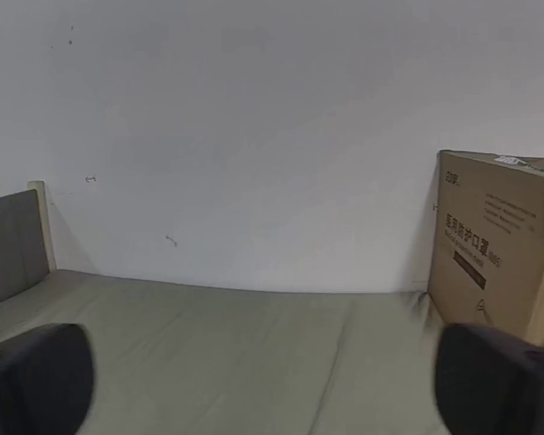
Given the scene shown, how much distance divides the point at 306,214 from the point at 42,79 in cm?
118.4

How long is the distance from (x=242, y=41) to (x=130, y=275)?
974mm

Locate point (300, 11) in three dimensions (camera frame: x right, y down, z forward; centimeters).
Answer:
(9.8, -66.1, 95.4)

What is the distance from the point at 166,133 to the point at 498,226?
103.3 centimetres

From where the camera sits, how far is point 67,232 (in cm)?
125.3

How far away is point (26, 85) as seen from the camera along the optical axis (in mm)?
1105

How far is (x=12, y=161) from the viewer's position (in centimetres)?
120.2

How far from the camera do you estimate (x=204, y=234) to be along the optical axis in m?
1.18

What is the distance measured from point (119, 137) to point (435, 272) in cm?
121.5

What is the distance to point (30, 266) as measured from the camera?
1.12 meters

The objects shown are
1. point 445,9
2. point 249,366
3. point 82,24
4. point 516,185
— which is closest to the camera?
point 516,185

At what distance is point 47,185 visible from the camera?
3.966 ft

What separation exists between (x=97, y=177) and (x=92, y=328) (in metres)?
0.58

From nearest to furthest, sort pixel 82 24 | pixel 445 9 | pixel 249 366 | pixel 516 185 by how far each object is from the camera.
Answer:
pixel 516 185, pixel 249 366, pixel 445 9, pixel 82 24

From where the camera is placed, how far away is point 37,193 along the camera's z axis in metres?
1.17

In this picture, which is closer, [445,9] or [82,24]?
[445,9]

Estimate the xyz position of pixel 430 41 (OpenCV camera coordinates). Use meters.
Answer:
(0.530, -0.561, 0.930)

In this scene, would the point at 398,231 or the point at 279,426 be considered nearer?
the point at 279,426

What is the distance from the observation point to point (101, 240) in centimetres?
123.9

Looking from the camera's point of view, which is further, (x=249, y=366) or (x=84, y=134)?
(x=84, y=134)

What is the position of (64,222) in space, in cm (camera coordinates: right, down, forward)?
(-86.2, 4.2, 124.2)

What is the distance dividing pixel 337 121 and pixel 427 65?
1.186 ft

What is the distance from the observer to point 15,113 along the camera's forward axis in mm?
1141
